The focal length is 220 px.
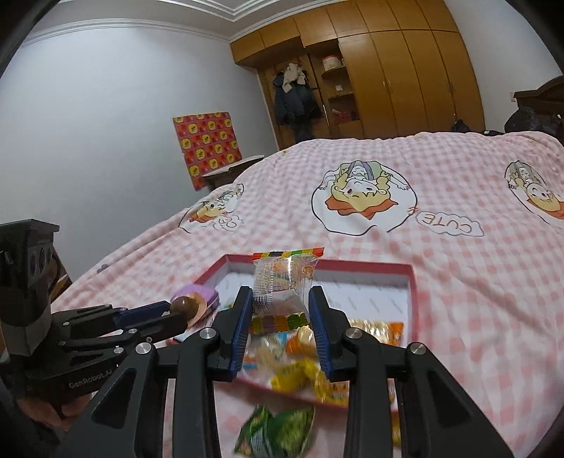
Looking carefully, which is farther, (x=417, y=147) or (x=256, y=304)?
(x=417, y=147)

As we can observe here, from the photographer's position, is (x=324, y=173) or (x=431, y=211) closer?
(x=431, y=211)

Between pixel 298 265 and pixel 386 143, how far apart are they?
70.8cm

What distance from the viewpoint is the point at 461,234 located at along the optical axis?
28.2 cm

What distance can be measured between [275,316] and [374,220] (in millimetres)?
346

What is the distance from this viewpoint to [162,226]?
66.2 centimetres

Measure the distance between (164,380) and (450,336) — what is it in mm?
216

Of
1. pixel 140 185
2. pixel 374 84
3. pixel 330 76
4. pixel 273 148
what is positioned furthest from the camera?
pixel 273 148

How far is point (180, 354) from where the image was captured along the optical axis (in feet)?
0.210

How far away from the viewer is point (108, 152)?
117.6cm

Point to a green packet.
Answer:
[279, 432]

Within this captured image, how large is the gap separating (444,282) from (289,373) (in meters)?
0.206

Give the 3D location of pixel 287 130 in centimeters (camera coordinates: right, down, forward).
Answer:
(7.6, -166.2, 312.2)

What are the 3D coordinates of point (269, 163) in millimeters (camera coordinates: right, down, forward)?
(-51, -287, 818)

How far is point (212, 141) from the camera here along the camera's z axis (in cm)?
213.8

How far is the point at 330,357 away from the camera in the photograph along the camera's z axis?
70mm

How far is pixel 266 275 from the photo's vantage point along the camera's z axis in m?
0.120

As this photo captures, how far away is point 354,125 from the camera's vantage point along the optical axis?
2347 mm
